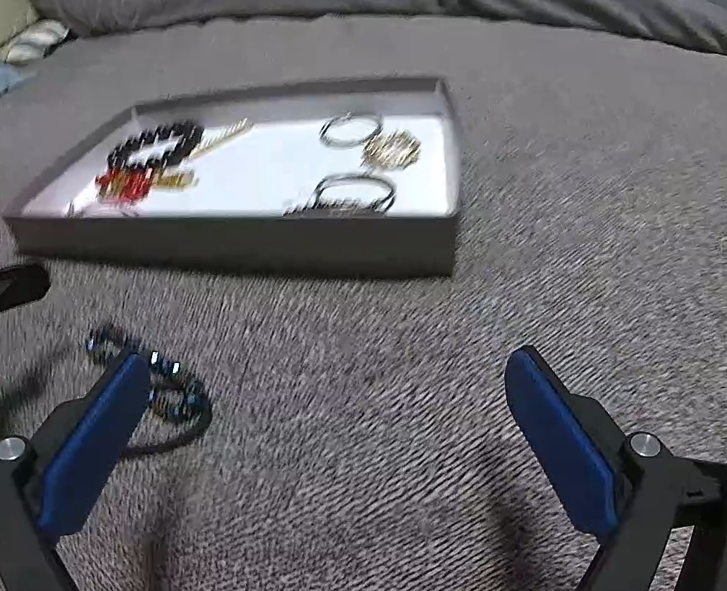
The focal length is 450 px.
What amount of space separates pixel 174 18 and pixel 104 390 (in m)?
0.945

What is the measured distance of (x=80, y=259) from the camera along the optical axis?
0.769ft

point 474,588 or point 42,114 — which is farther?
point 42,114

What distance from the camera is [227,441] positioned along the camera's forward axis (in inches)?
5.95

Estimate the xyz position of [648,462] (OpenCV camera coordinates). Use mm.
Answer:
(54, 33, 67)

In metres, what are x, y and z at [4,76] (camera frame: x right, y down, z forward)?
(-0.729, -0.421, 0.600)

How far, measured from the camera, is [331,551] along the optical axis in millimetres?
123

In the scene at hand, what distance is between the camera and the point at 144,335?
19.0 cm

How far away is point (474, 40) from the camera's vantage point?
512mm

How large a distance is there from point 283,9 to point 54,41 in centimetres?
65.5

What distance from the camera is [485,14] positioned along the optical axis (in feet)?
1.995

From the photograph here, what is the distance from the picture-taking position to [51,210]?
10.80 inches

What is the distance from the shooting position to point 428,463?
5.56 inches

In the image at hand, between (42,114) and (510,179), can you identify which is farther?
(42,114)

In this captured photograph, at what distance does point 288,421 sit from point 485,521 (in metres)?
0.078

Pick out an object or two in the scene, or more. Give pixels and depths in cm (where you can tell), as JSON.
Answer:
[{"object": "blue beaded bracelet", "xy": [178, 395]}, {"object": "grey tray", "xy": [241, 241], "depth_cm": 20.6}]

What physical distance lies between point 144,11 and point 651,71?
3.234ft
